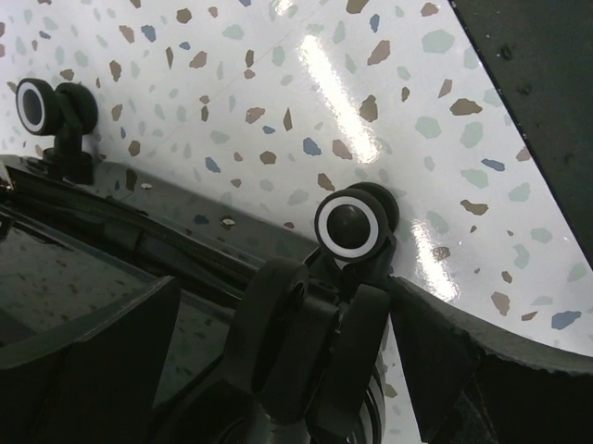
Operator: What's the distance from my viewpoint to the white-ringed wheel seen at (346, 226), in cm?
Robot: 26.2 cm
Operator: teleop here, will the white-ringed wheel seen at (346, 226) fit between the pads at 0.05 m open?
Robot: No
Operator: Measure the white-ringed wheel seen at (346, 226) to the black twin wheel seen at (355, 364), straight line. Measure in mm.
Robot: 144 mm
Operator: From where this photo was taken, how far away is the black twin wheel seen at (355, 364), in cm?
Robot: 12.7 cm
